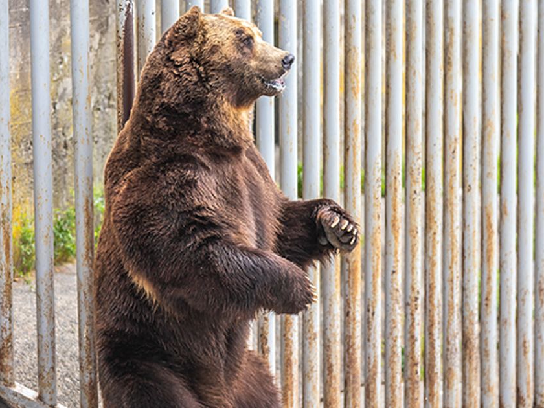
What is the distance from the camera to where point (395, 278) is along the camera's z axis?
8.57 meters

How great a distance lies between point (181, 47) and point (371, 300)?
284 cm

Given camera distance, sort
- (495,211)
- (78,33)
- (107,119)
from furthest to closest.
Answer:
(107,119)
(495,211)
(78,33)

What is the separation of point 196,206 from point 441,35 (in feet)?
11.0

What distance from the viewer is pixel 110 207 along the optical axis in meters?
5.99

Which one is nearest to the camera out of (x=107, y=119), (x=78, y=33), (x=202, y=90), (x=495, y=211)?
(x=202, y=90)

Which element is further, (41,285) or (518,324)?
(518,324)

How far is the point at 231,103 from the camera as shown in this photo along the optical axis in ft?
19.2

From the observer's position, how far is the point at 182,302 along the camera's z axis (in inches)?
226

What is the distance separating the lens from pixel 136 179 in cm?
571

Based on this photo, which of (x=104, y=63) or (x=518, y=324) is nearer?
(x=518, y=324)

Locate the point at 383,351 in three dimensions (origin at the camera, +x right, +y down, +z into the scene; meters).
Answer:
(0.64, 0.85, 10.95)

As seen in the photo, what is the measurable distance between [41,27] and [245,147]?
170cm

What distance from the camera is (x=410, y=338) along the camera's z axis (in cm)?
872

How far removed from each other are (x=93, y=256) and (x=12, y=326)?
45cm

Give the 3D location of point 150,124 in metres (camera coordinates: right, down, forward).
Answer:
(-0.37, -0.24, 5.80)

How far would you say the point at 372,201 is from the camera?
8392 millimetres

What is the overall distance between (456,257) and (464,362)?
1.89 feet

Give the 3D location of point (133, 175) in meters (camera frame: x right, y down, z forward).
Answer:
(-0.42, -0.09, 5.75)

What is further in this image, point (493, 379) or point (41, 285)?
point (493, 379)

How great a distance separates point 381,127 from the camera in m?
8.85

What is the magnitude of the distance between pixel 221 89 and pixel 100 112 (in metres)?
8.22

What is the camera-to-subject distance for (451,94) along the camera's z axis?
8730 mm
